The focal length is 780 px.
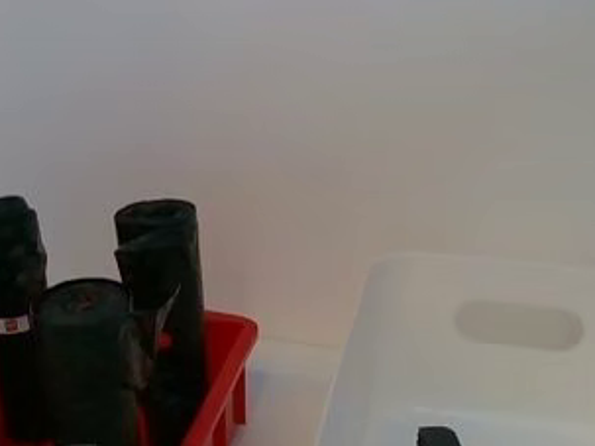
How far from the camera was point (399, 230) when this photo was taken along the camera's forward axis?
1.886ft

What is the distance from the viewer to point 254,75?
54.5 centimetres

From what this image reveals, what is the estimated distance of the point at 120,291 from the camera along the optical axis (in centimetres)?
34.9

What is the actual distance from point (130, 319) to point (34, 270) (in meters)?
0.14

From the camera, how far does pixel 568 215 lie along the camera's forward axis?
542 mm

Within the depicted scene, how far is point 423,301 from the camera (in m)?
0.51

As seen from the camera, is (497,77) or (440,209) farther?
(440,209)

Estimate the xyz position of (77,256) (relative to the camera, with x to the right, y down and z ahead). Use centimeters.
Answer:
(-18.8, 2.9, 65.0)

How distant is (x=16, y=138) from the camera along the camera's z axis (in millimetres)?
609

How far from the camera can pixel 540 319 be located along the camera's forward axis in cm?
50.6

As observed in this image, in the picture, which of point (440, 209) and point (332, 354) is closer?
point (440, 209)

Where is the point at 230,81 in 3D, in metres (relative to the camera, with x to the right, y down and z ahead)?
(-0.048, -0.101, 0.550)

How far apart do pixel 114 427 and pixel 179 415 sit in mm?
126

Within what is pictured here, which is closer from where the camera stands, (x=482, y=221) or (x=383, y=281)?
(x=383, y=281)

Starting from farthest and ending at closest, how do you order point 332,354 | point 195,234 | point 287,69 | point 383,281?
point 332,354 > point 287,69 > point 383,281 > point 195,234

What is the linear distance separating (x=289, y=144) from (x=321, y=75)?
5.7 centimetres

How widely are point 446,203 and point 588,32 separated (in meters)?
0.14

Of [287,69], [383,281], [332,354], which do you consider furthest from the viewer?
[332,354]

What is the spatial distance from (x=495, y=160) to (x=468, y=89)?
0.05m

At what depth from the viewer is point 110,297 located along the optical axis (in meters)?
0.34

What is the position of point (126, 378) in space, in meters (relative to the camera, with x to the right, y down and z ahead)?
(-0.076, 0.069, 0.339)

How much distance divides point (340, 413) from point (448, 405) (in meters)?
0.16

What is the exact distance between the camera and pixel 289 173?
1.880 feet
